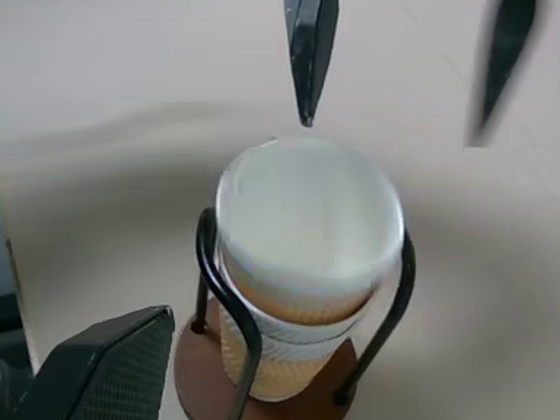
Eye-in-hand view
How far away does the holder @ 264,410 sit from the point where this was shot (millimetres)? Somewhere near 305 mm.
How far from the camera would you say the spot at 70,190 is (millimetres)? I'd say 382 mm.
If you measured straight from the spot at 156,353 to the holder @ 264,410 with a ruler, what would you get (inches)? About 8.9 in.
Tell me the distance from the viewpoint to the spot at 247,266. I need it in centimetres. 19.5 cm, roughly.
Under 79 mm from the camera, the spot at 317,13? No
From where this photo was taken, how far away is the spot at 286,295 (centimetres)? 19.8 cm, roughly.
